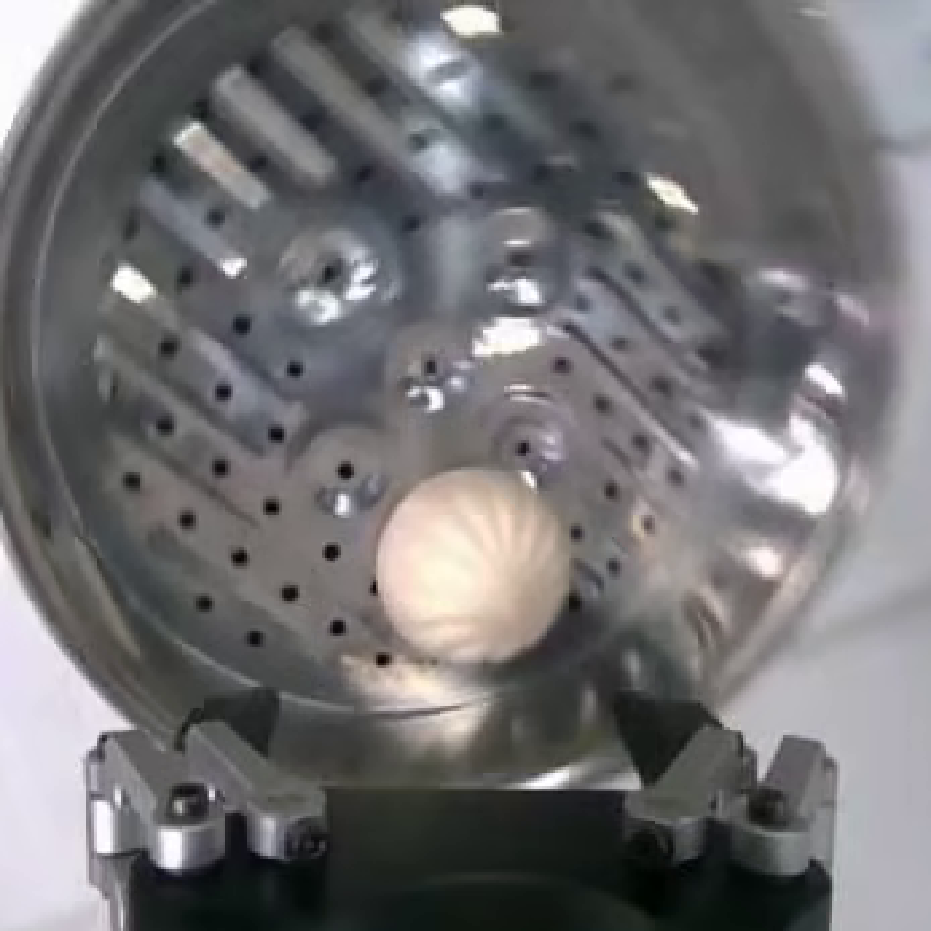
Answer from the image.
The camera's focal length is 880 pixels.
> Determine the physical width of the smooth cream-white dough bun near (470,564). In cm, please.
Approx. 7.6 cm
